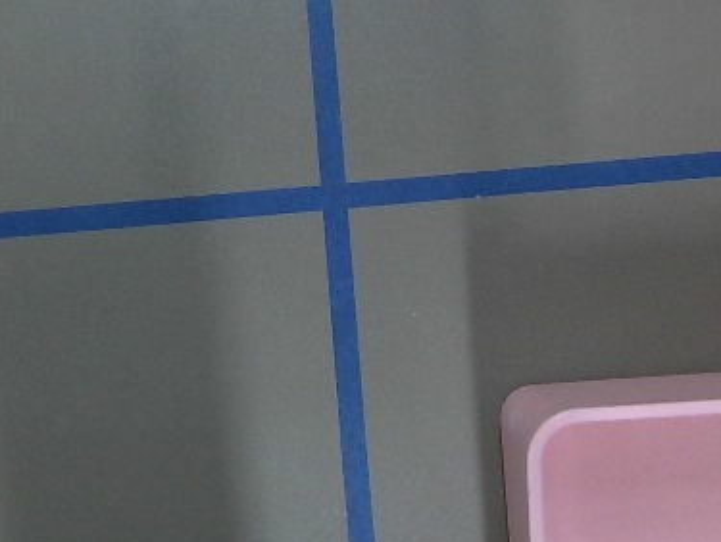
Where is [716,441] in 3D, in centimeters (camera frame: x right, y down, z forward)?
(13.8, 6.6, 35.0)

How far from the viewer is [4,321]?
0.35 metres

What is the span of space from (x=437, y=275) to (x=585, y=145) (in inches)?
3.08

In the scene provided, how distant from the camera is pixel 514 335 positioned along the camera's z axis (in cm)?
35.1

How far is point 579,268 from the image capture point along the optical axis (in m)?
0.35

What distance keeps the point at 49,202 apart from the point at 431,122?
0.15 m

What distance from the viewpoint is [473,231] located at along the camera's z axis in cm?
35.0

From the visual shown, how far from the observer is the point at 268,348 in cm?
35.1

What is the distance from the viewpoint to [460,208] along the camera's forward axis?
1.149 feet

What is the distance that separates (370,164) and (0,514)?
199 millimetres

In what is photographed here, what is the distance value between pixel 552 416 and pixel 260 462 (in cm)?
14.1

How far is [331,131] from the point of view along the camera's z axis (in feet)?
1.15

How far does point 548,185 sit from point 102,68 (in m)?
0.18

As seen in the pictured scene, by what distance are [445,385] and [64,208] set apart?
165 mm

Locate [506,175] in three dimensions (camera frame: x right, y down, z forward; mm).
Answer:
(58, -38, 350)

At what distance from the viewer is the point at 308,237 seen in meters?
0.35

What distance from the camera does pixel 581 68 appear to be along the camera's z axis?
1.147 feet

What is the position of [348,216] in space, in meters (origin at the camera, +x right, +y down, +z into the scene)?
(-0.005, -0.022, 0.350)
